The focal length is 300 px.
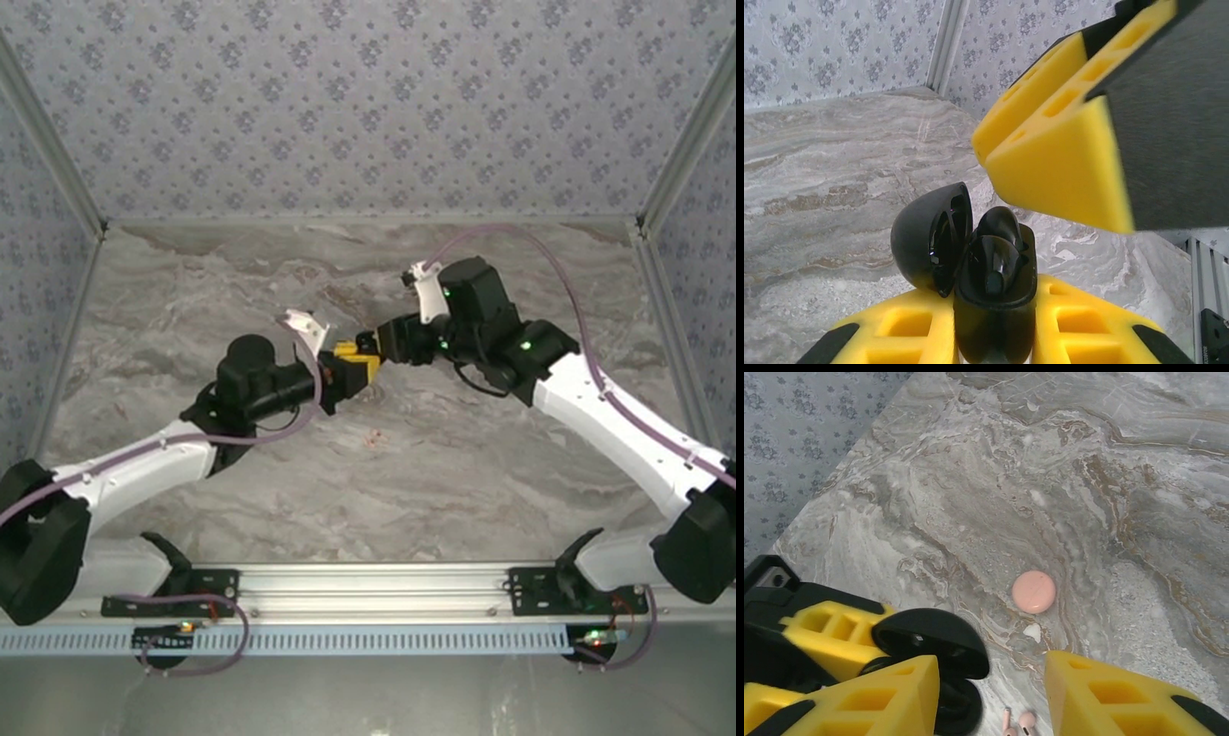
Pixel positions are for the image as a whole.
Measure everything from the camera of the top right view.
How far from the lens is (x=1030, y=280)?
0.233ft

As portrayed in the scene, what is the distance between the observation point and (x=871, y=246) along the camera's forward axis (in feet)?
1.141

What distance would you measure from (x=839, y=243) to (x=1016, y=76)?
571mm

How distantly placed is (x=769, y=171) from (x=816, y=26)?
26.6 centimetres

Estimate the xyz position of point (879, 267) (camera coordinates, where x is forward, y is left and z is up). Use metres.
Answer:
(0.330, 0.117, -0.095)

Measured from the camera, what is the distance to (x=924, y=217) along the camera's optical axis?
0.239 feet

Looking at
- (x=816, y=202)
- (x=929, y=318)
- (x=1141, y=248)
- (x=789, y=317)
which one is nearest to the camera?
(x=929, y=318)

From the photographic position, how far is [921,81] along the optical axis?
80.2 centimetres

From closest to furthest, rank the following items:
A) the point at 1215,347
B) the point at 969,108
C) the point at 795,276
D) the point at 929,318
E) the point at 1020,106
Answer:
the point at 929,318, the point at 1020,106, the point at 795,276, the point at 1215,347, the point at 969,108

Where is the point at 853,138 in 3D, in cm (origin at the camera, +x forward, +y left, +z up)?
(49.6, 22.1, 7.3)

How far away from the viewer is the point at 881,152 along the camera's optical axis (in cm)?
49.5

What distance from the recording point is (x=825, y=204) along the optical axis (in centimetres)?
37.1

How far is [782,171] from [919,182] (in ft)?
0.599

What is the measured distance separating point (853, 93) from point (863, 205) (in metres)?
0.346

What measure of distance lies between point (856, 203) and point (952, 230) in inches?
13.85

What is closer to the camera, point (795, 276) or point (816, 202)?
point (795, 276)

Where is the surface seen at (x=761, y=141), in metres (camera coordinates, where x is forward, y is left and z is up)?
(0.416, 0.316, 0.058)

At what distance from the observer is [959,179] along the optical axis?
51.1 cm

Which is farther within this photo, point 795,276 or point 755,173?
point 755,173

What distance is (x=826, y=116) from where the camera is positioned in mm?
515

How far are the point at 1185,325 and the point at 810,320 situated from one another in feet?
1.584

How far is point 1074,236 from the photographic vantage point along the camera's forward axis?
1.631 ft

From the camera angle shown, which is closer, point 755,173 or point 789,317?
point 789,317
